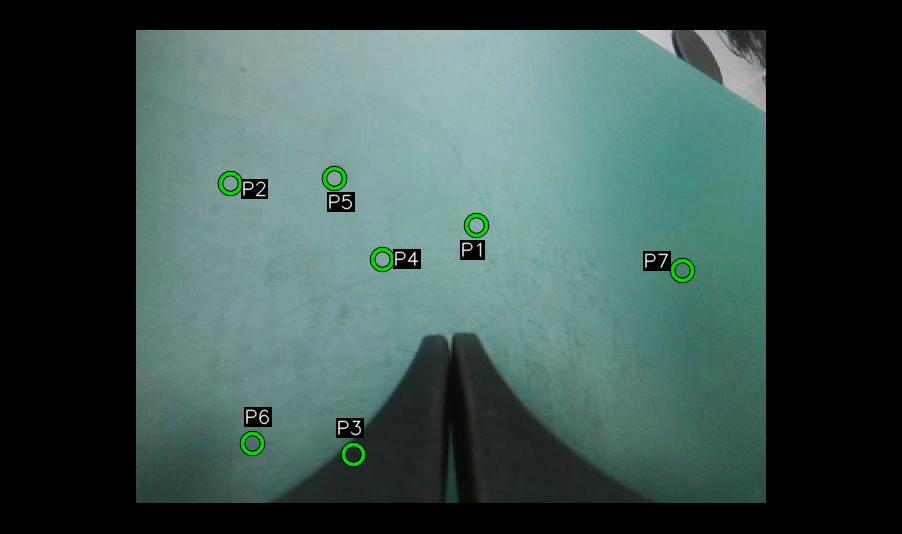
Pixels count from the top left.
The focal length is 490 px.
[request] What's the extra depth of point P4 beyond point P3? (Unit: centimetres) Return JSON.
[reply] {"estimate_cm": 20.7}
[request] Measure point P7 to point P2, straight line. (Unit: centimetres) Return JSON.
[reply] {"estimate_cm": 40.2}
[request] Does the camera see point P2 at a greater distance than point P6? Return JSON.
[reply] {"estimate": true}
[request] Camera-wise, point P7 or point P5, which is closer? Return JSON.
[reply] {"estimate": "point P5"}
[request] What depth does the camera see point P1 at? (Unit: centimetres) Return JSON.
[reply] {"estimate_cm": 33.2}
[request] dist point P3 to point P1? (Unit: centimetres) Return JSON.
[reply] {"estimate_cm": 26.8}
